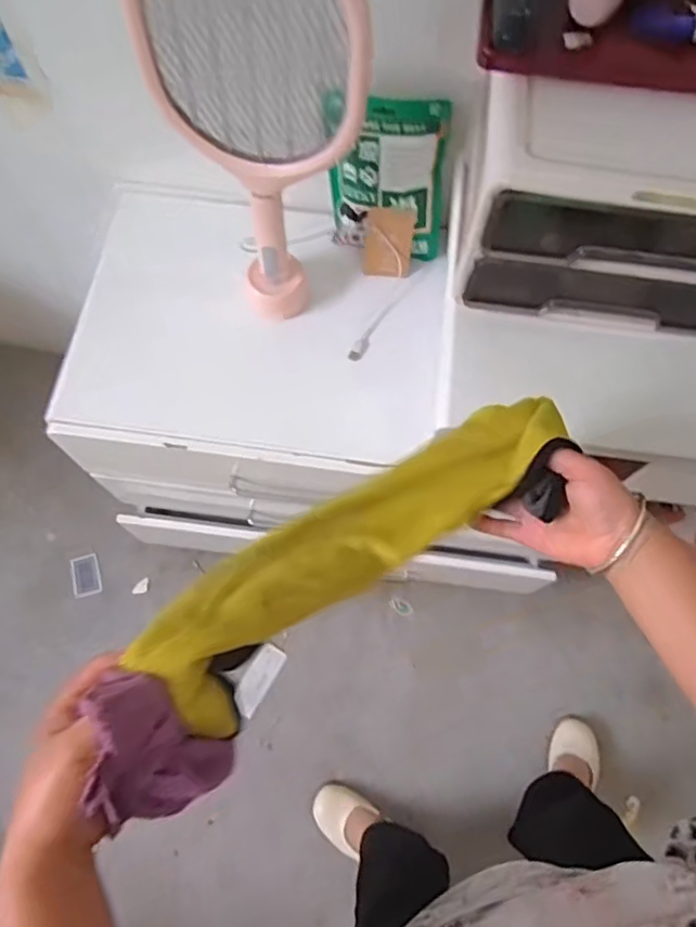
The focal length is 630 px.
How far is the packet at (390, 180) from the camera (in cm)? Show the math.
Edges: (411, 98), (411, 259)
Actual span ≈ 21.6 cm
Span in pixels = 259 - 98 = 161 px
Distance from the camera = focal length × actual span / span in pixels = 630 × 21.6 / 161 = 84.5 cm
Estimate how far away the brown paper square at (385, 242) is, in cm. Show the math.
Edges: (388, 208), (388, 277)
Actual span ≈ 9.9 cm
Span in pixels = 277 - 208 = 69 px
Distance from the camera = focal length × actual span / span in pixels = 630 × 9.9 / 69 = 90.4 cm
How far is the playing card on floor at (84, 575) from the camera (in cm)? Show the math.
Edges: (82, 555), (89, 596)
Actual span ≈ 8.9 cm
Span in pixels = √((89 - 82)² + (596 - 555)²) = 42 px
Distance from the camera = focal length × actual span / span in pixels = 630 × 8.9 / 42 = 133.5 cm
